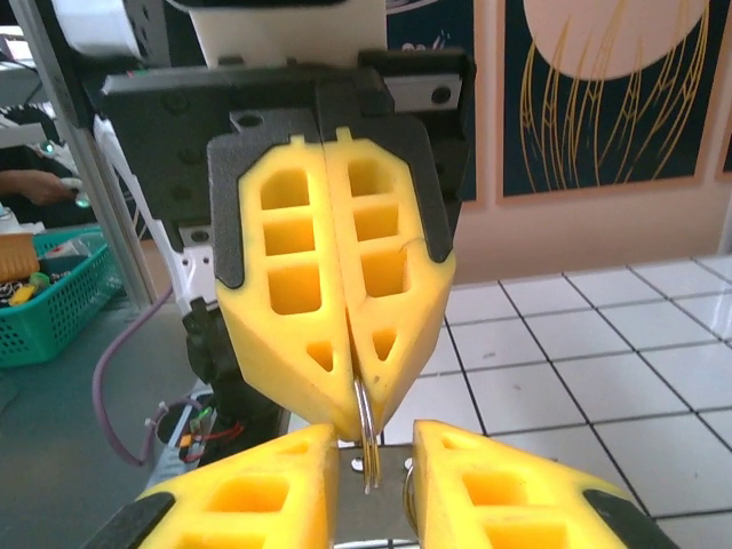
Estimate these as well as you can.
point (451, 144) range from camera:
14.4 centimeters.
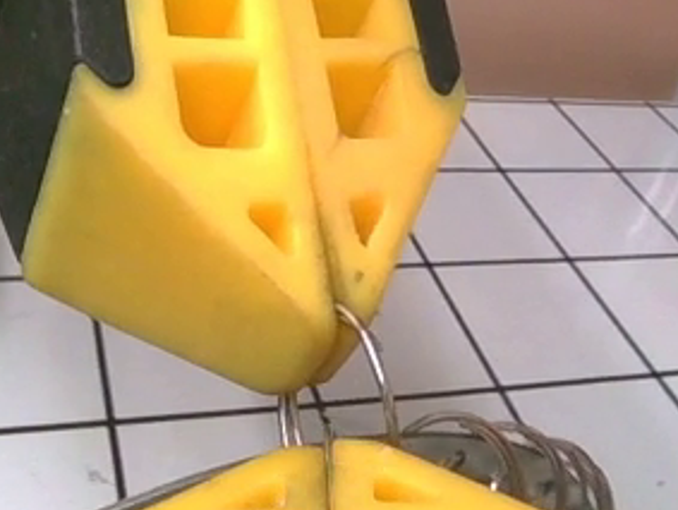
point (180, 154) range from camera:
9.8 centimeters.
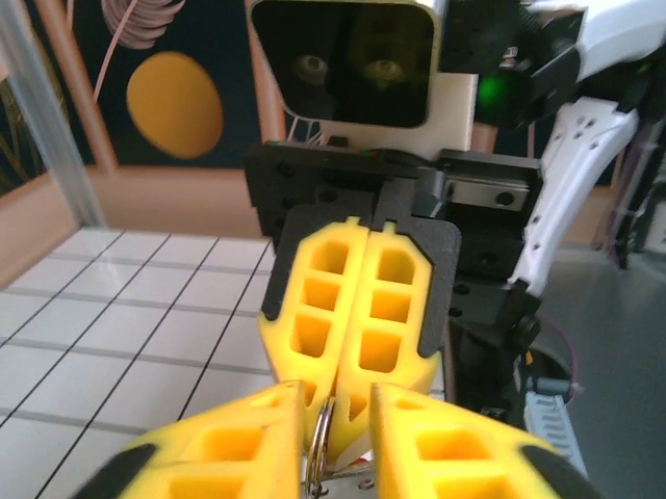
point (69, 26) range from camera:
67.9 centimeters.
